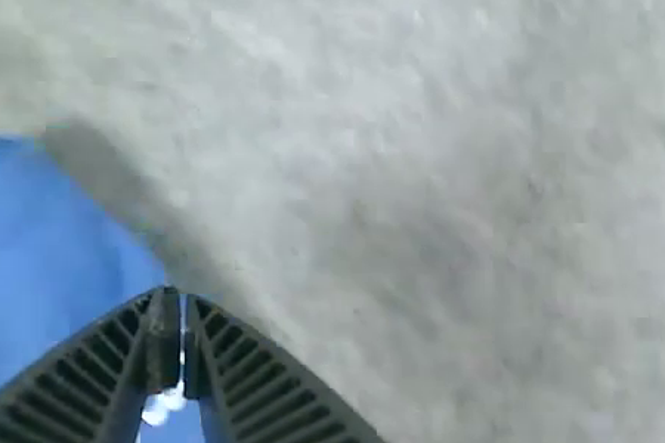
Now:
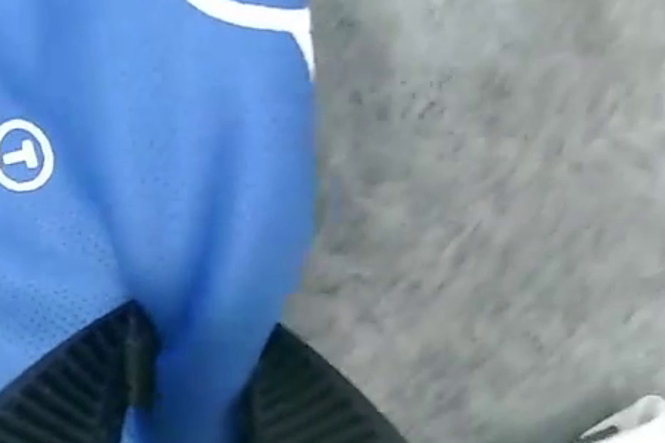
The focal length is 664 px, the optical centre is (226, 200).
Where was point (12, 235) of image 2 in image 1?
out of view
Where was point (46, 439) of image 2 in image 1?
on the gripper
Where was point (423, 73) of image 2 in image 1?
out of view
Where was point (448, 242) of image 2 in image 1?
out of view
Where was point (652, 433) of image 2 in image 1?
out of view
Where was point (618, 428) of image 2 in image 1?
out of view
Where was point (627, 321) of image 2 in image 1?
out of view
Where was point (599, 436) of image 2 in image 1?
out of view
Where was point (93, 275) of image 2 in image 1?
out of view
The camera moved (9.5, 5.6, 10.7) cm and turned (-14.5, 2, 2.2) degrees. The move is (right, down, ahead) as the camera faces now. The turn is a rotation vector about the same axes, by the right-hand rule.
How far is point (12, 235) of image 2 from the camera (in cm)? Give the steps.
Same point in image 1: out of view, so can't triangulate
Estimated depth ≈ 13.2 cm
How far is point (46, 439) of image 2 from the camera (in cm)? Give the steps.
Same point in image 1: it moves with the camera, so can't triangulate
Estimated depth ≈ 9.1 cm
